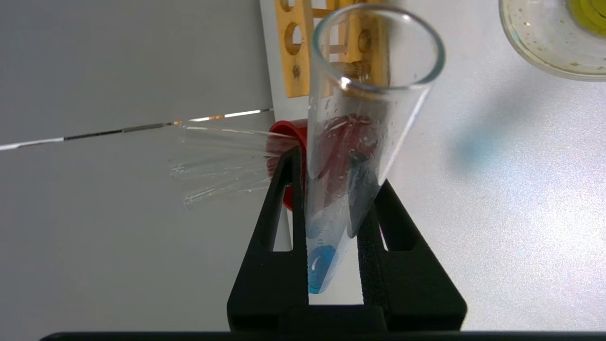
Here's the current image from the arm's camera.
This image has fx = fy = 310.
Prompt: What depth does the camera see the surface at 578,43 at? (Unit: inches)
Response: Roughly 6.1in

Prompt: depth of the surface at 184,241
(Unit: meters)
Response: Roughly 0.411m

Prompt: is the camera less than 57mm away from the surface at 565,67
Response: No

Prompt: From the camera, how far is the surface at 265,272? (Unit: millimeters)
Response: Roughly 76mm

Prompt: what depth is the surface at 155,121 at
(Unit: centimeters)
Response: Roughly 36.9cm

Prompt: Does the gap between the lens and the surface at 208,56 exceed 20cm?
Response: Yes

